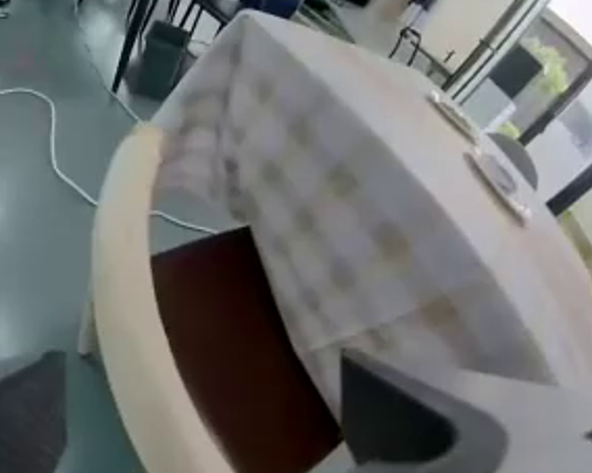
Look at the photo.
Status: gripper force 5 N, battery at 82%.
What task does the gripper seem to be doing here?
Possibly moving a chair at a table

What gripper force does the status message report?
The status message reports a gripper force of 5 N.

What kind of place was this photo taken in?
It was taken indoors, in a room with a smooth grey-green floor and large windows.

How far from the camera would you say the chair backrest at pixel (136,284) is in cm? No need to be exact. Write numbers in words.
fifteen centimetres

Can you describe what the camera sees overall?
A table covered with a pale checked cloth stands in a room with a grey-green floor, and there are plates on top of it. A chair with a light wooden frame and a dark brown seat is next to the table. A white cable runs along the floor, and there are windows with greenery outside in the background.

